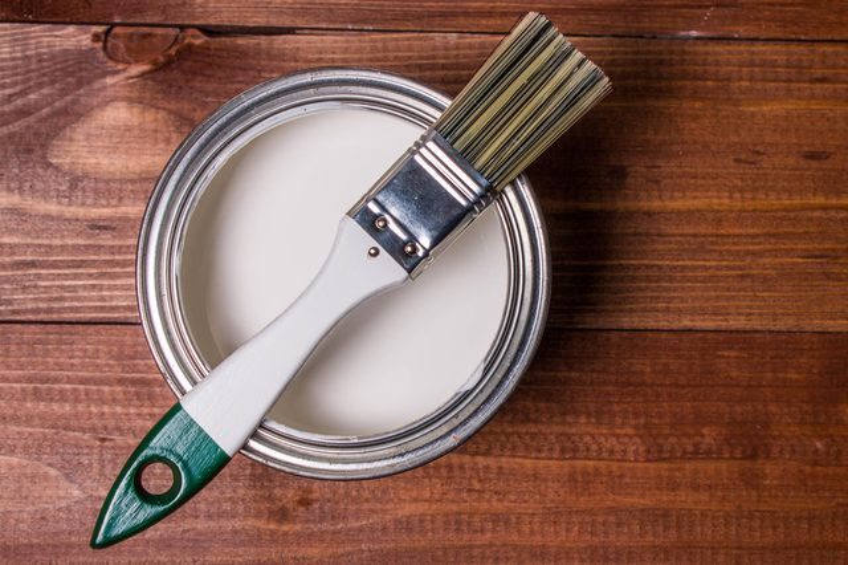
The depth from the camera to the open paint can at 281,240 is 42.5 cm.
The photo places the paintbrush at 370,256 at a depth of 39.7 cm.
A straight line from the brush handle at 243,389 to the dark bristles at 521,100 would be 10.6 cm long.
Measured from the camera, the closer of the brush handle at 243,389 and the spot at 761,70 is the brush handle at 243,389.
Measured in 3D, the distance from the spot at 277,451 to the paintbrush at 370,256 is 6.1 cm.
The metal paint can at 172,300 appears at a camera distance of 41.4 cm.
